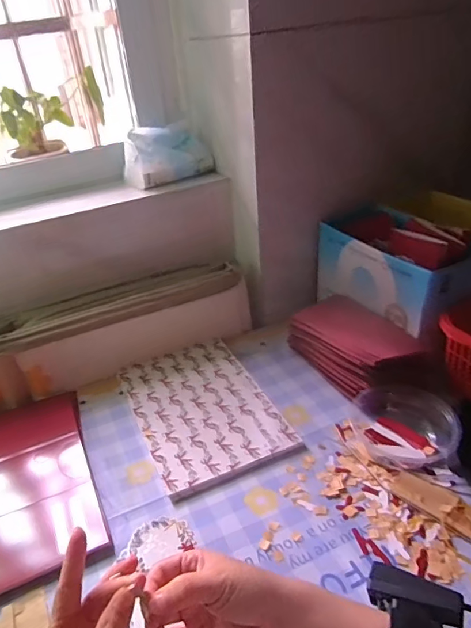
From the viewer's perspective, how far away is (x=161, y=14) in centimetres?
73.3

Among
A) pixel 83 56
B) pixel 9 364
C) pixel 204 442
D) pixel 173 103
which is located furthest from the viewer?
pixel 83 56

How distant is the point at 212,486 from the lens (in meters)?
0.502

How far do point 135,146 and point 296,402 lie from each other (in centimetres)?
45.3

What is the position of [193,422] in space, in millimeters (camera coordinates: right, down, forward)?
(-55, 144, 584)

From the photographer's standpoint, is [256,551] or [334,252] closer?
[256,551]

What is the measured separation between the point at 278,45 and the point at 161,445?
526mm

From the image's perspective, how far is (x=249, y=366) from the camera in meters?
0.698

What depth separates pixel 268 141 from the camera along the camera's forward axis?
65.9 centimetres

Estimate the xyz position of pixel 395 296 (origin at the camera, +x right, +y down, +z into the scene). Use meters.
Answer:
(0.214, -0.021, 0.628)

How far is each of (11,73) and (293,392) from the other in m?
0.862

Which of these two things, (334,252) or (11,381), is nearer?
(11,381)

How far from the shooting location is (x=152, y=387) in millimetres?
650

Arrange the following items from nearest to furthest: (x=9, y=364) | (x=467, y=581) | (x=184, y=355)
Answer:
(x=467, y=581), (x=9, y=364), (x=184, y=355)

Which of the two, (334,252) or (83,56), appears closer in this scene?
(334,252)

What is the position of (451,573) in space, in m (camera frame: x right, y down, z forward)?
(0.196, 0.237, 0.407)

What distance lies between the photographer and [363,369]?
1.837 ft

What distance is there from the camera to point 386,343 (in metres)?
0.593

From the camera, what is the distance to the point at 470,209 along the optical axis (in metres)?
0.785

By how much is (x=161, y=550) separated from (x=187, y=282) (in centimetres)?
39.9

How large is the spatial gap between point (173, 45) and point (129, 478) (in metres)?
0.669

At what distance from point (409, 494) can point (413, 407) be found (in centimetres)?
11.5

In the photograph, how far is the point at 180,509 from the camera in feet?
1.580
